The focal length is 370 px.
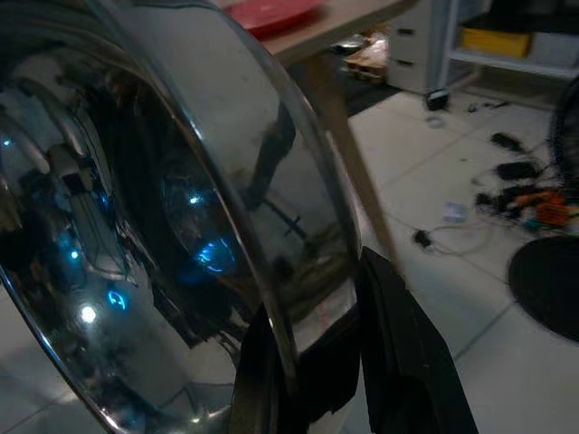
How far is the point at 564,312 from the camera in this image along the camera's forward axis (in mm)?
821

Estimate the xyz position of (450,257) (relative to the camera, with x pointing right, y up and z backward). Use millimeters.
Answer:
(440, -122, -1006)

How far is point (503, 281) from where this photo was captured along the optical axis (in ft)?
2.996

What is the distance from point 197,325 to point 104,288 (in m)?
0.053

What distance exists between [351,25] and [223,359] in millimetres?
420

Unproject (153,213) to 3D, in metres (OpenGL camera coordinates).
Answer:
(-0.059, -0.001, -0.161)

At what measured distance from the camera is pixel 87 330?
7.13 inches

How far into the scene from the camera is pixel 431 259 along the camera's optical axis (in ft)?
3.316

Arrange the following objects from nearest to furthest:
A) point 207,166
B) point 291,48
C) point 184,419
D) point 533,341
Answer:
point 207,166, point 184,419, point 291,48, point 533,341

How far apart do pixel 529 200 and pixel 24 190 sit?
3.966 feet

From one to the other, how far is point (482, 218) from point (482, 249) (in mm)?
130

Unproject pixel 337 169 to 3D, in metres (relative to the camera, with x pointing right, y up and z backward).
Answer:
(0.010, 0.009, -0.073)

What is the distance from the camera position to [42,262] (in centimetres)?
18.0

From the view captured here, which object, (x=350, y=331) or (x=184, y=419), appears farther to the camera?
(x=184, y=419)

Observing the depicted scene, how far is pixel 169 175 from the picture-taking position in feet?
0.470

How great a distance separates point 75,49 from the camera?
0.338 feet

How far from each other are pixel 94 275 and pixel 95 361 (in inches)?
1.61

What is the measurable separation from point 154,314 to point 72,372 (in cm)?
4.7

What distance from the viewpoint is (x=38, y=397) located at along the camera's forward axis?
0.922 meters

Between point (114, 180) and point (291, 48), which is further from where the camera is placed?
point (291, 48)

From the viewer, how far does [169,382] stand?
0.167m

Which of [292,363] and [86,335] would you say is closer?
[292,363]

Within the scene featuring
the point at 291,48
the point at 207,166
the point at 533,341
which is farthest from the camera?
the point at 533,341
